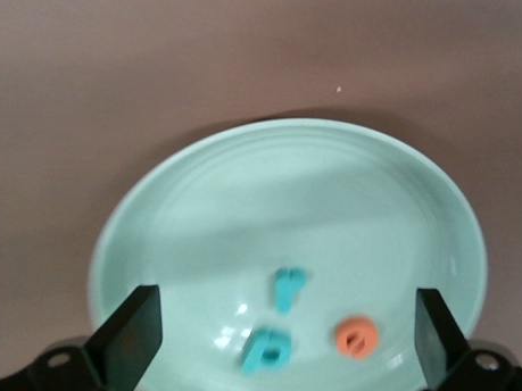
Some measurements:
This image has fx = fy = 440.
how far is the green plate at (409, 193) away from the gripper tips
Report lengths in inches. The distance separating the green plate at (409, 193) from the fingertips is 3.5 inches.
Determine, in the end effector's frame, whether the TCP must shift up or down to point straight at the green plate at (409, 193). To aim directly at the green plate at (409, 193), the end effector must shift, in its own frame, up.
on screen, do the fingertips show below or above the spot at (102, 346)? In the 2D image, the fingertips are above the spot at (102, 346).
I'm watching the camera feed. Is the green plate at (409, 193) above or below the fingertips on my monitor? The green plate at (409, 193) appears above the fingertips in the shot.
